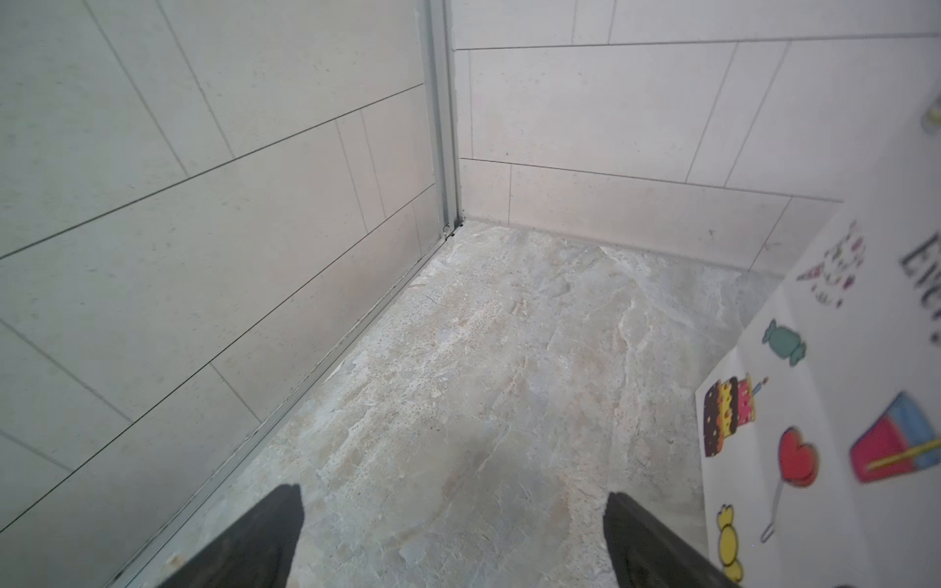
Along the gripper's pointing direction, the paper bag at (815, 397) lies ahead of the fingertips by 54 mm.
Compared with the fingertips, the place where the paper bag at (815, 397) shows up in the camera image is higher.
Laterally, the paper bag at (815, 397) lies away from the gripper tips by 165 mm right.
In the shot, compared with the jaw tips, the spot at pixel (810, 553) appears lower.
